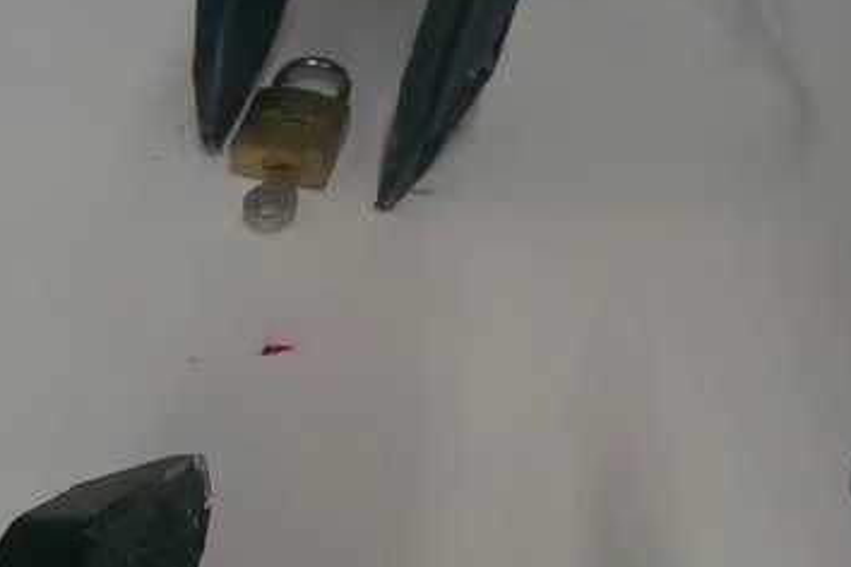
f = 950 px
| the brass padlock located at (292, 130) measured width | 24 mm |
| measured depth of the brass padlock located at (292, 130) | 219 mm |
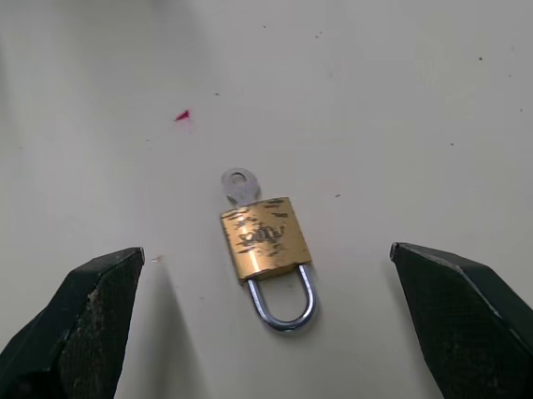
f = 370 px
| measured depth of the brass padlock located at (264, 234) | 108 mm |
